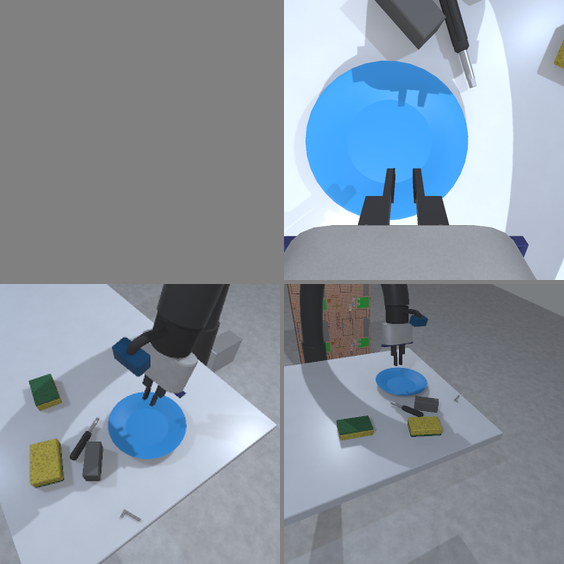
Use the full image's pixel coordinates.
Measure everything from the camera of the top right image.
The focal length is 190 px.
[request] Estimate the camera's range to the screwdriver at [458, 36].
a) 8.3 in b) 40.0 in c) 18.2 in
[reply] a
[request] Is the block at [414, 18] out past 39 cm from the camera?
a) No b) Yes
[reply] a
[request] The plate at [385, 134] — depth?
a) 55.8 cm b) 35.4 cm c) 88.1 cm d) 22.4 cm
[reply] d
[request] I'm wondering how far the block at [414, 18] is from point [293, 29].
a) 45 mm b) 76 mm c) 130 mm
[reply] c
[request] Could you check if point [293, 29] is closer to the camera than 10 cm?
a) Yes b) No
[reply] b
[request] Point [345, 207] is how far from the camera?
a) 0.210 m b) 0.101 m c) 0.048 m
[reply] a
